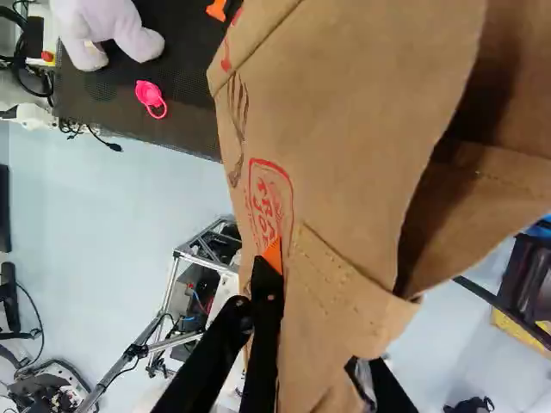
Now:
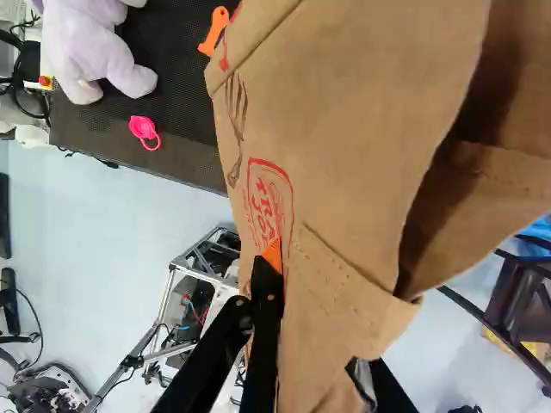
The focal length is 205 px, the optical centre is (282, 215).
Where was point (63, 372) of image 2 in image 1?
[64, 368]
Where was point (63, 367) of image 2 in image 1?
[64, 364]
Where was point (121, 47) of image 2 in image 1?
[129, 6]
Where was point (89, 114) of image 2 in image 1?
[94, 82]
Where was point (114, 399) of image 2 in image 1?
[117, 396]
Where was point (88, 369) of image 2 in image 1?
[89, 365]
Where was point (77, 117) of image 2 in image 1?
[82, 85]
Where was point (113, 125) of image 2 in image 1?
[118, 93]
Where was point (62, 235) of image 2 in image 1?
[63, 227]
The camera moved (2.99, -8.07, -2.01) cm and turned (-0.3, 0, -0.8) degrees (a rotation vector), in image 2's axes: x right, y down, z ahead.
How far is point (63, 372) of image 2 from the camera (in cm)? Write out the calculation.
In image 1: (64, 368)
Lens distortion: too large to triangulate
Depth by eye ≈ 151.0 cm
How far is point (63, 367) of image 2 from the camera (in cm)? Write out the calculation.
In image 1: (64, 364)
Lens distortion: too large to triangulate
Depth by eye ≈ 153.9 cm
